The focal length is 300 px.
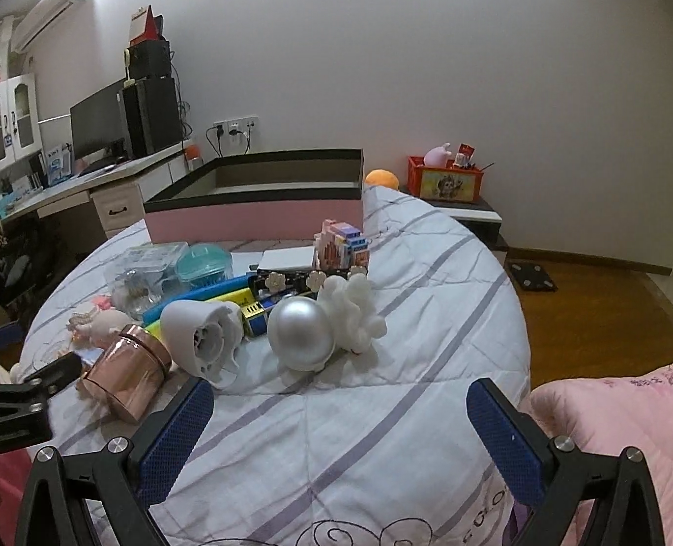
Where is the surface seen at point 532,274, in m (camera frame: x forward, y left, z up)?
(1.468, -1.109, 0.010)

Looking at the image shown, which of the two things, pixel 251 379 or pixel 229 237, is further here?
pixel 229 237

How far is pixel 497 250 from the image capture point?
119.0 centimetres

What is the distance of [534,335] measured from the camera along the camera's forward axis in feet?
3.597

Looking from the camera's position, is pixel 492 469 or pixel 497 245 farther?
pixel 497 245

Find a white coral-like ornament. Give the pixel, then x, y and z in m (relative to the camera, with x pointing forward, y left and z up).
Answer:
(354,312), at (0.174, -0.010, -0.023)

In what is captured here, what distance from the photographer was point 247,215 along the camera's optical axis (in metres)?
0.326

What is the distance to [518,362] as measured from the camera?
176 millimetres

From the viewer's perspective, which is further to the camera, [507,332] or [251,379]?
[507,332]

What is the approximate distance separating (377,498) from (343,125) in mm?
1466

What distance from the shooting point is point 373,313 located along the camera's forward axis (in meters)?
0.184

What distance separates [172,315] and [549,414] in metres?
0.460

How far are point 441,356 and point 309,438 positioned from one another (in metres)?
0.099

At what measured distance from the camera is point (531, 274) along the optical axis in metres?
1.468

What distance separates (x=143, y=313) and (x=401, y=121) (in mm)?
1407

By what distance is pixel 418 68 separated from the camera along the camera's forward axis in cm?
114.8

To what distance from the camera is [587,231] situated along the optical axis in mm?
1481

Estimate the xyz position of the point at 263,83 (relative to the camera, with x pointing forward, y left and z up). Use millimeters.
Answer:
(1224, 348, 917)

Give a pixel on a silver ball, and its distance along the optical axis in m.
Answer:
(300,337), 0.171 m
